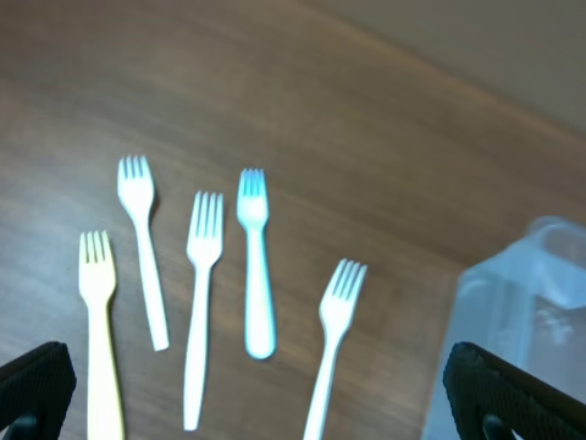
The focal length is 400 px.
<question>Guess how far the surface at (125, 67) is from the lens. Use inches. Format: JSON</question>
<answer>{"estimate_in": 14.9}</answer>
<question>The surface at (65, 125) — depth, in inches? Format: JSON</question>
<answer>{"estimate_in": 13.4}</answer>
<question>Camera-to-surface at (554, 346) range, in inches? Format: JSON</question>
<answer>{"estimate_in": 14.6}</answer>
<question>How far from the camera would you say the surface at (538, 161) is, in inches? Format: JSON</question>
<answer>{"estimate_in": 18.3}</answer>
<question>Please tell me the depth of the surface at (438, 267) as seen from the camera. Use inches. Format: JSON</question>
<answer>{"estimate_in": 14.8}</answer>
<question>So which is further, the surface at (574, 69) or the surface at (5, 386)? Format: JSON</question>
<answer>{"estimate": "surface at (574, 69)"}</answer>
